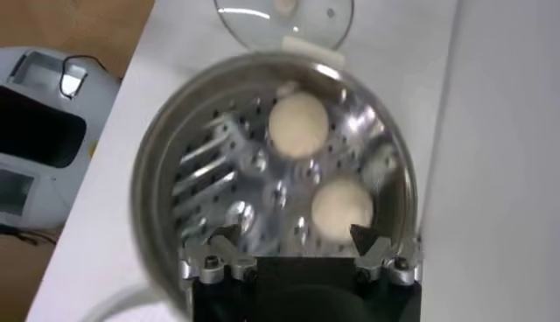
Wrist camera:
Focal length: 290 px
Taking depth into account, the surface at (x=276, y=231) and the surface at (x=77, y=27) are 138 centimeters apart.
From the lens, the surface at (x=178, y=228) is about 33 centimeters away.
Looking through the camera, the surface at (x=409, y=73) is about 60 centimeters away.
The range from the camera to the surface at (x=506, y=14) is 52 centimeters.
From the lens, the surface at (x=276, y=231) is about 35 centimeters away.
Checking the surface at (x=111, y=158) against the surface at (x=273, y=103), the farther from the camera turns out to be the surface at (x=111, y=158).
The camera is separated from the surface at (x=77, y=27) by 120 centimeters.
